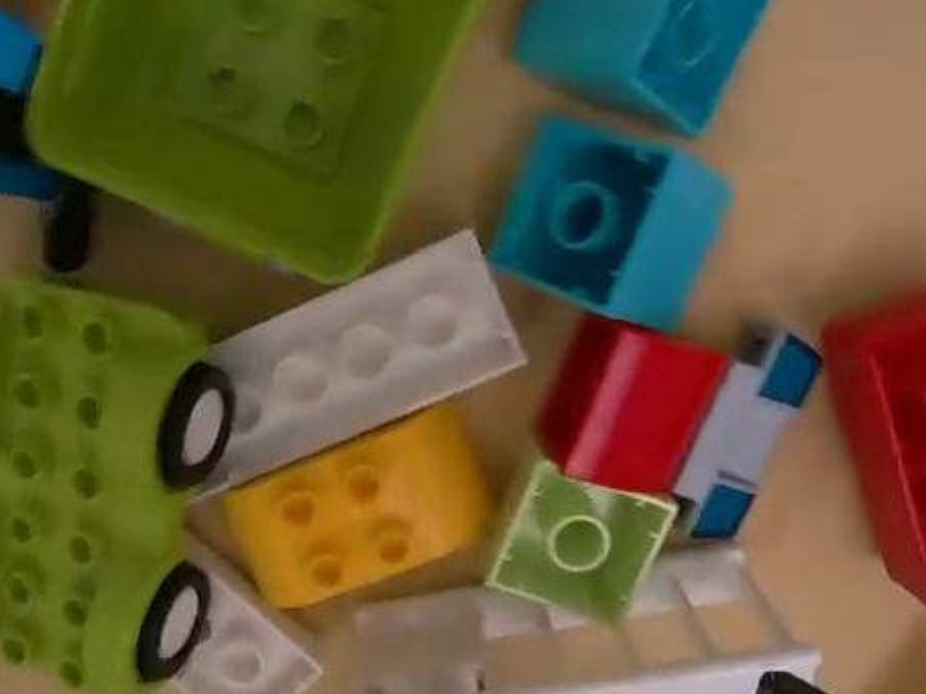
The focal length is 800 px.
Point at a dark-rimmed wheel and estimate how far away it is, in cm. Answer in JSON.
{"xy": [180, 607], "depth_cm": 18.3}
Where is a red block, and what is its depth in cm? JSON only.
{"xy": [627, 403], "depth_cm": 16.1}
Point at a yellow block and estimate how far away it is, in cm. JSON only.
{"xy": [391, 499], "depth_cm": 17.9}
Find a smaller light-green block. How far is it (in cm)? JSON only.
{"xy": [583, 542], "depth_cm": 17.9}
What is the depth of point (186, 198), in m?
0.144
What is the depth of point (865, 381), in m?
0.165
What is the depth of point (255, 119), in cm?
15.7
